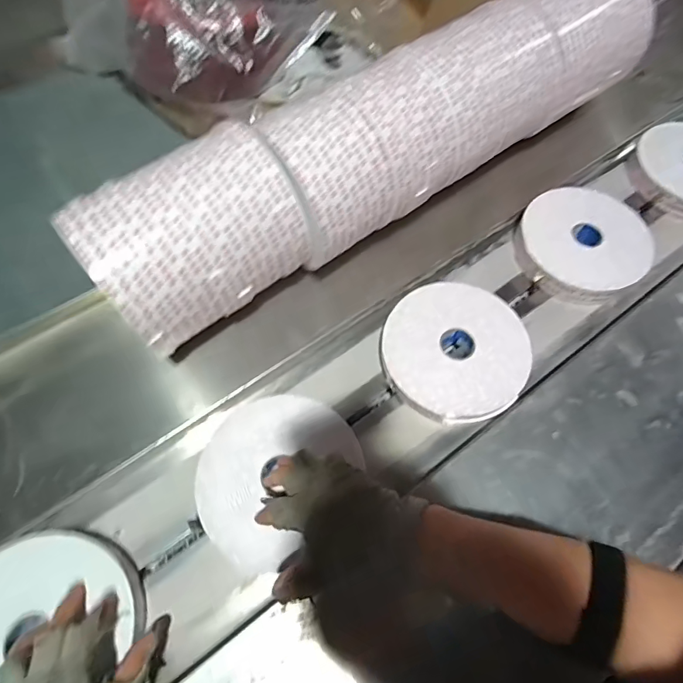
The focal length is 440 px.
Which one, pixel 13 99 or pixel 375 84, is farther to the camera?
pixel 13 99

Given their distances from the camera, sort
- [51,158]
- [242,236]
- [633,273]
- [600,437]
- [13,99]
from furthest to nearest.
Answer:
[13,99], [51,158], [633,273], [600,437], [242,236]

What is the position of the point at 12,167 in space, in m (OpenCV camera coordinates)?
(-0.703, -0.372, 0.945)

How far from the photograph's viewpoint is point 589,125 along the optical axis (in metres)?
0.72

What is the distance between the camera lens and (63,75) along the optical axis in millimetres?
1129

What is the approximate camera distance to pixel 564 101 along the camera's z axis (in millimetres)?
593

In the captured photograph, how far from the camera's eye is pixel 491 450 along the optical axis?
47.8 cm

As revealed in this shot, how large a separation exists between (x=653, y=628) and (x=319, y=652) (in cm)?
27.0

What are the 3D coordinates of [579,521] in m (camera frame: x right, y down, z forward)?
(0.241, 0.182, 0.452)

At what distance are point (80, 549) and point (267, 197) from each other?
1.255 ft

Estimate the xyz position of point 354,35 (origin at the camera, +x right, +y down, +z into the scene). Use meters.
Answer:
(0.028, -0.700, 1.009)

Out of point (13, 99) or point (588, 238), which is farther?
point (13, 99)

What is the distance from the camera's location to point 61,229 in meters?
0.40

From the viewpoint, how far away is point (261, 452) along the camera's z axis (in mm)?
471

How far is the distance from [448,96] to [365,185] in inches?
5.66

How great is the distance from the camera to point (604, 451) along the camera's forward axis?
48.5 centimetres

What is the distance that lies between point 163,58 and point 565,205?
2.562ft

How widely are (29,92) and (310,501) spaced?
4.248ft

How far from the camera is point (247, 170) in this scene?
17.19 inches

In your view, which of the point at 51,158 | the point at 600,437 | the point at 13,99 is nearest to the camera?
the point at 600,437

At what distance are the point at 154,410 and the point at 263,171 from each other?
0.30 m

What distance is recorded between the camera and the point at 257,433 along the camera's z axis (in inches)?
18.78

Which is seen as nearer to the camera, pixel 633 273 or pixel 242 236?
pixel 242 236
